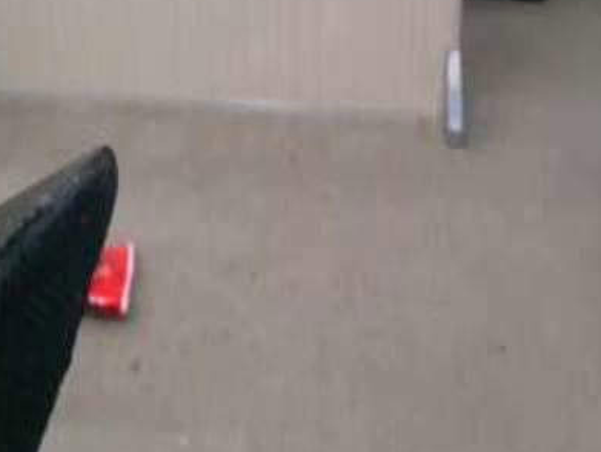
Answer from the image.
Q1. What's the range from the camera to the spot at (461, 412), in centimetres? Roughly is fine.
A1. 81 centimetres.

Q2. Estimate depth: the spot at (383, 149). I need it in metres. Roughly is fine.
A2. Estimated at 1.35 metres.

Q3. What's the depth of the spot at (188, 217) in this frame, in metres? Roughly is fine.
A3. The depth is 1.17 metres.

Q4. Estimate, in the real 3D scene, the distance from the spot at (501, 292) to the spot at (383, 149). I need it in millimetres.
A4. 419 millimetres

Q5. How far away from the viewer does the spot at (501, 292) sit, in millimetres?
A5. About 990 millimetres.

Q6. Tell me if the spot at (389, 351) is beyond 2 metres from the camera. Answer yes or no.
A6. no

